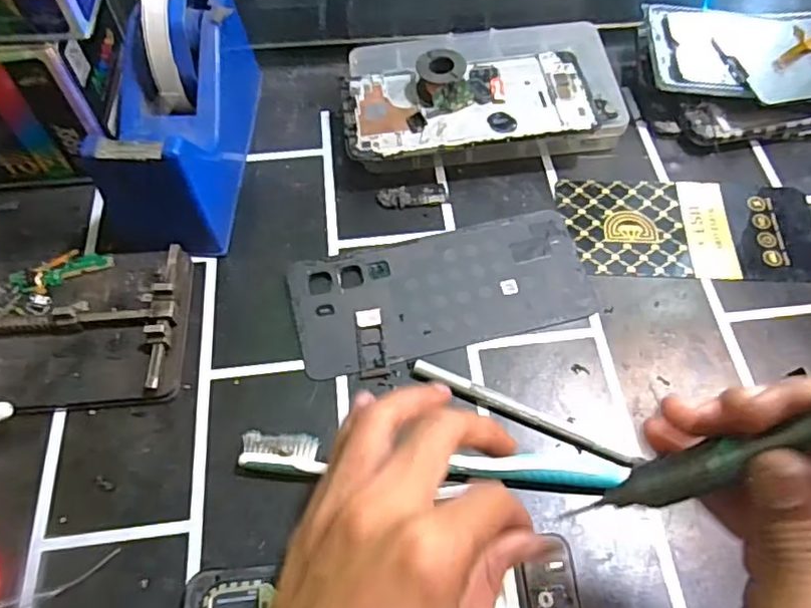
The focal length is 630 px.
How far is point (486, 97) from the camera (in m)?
0.389
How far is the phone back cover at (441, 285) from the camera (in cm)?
35.3
